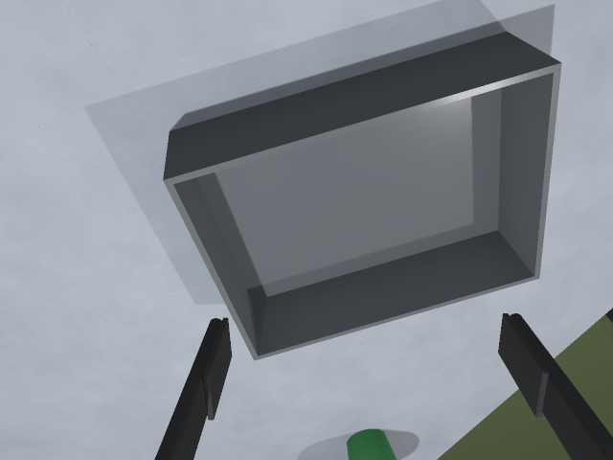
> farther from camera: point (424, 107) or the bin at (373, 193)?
the bin at (373, 193)
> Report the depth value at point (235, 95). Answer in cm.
approx. 29.8 centimeters
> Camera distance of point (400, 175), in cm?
approx. 35.1 centimeters
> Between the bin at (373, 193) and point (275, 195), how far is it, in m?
approx. 0.072 meters
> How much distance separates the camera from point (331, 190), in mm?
approx. 348 millimeters
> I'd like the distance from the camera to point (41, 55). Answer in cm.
approx. 26.6 centimeters
